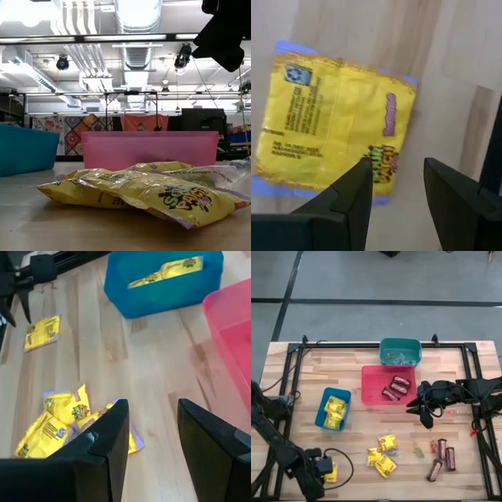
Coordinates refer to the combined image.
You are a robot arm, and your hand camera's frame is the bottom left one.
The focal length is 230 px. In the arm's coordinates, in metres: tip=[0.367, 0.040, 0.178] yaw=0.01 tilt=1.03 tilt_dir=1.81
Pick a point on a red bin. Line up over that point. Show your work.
Red bin: pixel (245, 297)
Where the gripper would land: (206, 483)
Gap right in the picture ≈ 0.091 m
Gap up in the picture ≈ 0.210 m
Picture right, in the arm's axes = (cos(yaw), sin(yaw)) = (cos(0.01), sin(0.01)) = (1.000, 0.010)
Picture up, in the arm's axes = (-sin(yaw), cos(yaw)) = (-0.010, 1.000)
Move = gap right × picture right + gap up × picture up = 0.091 × (1.000, 0.010) + 0.210 × (-0.010, 1.000) = (0.089, 0.211) m
New position = tip + move = (0.367, 0.040) + (0.089, 0.211) = (0.456, 0.251) m
Length of the move = √(0.089² + 0.211²) = 0.229 m
Lined up to begin with (within 0.02 m)? 0.229 ≥ 0.02, so no
